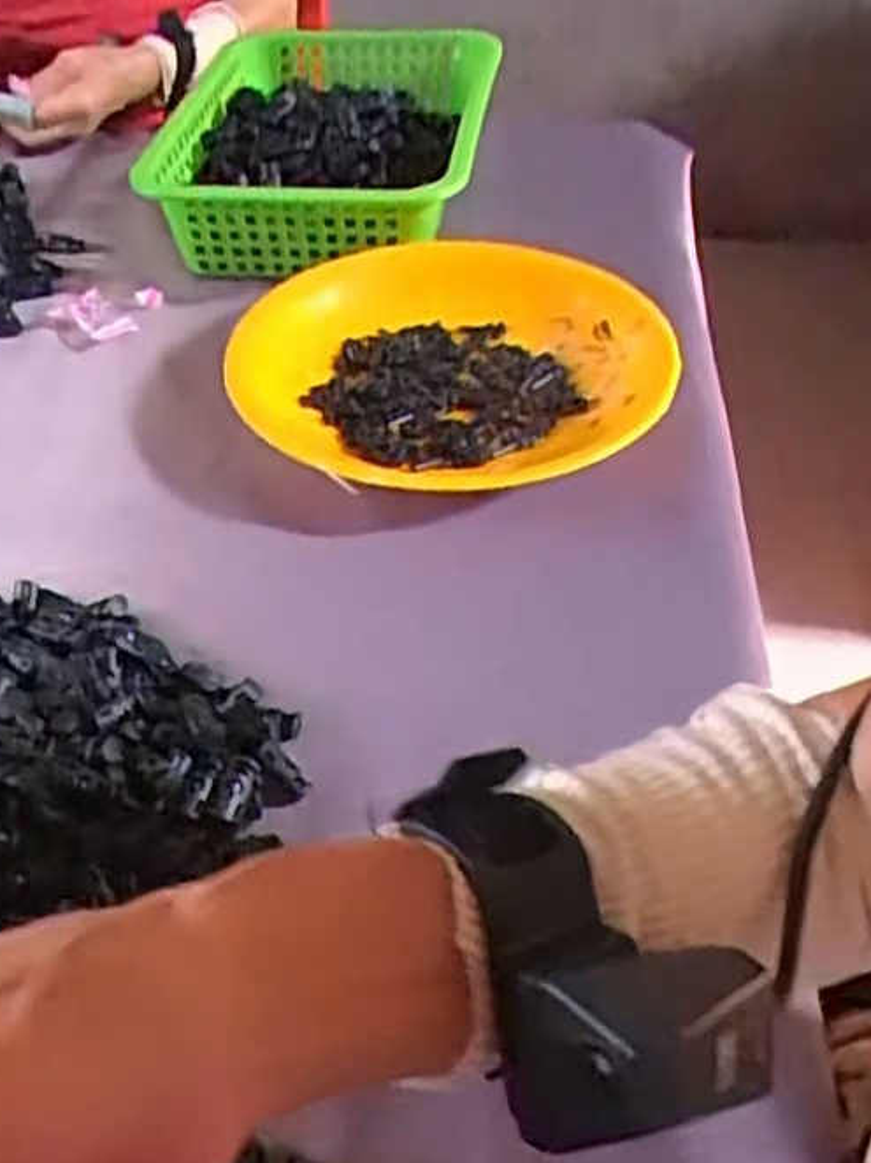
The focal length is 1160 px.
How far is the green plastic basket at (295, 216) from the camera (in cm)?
84.3
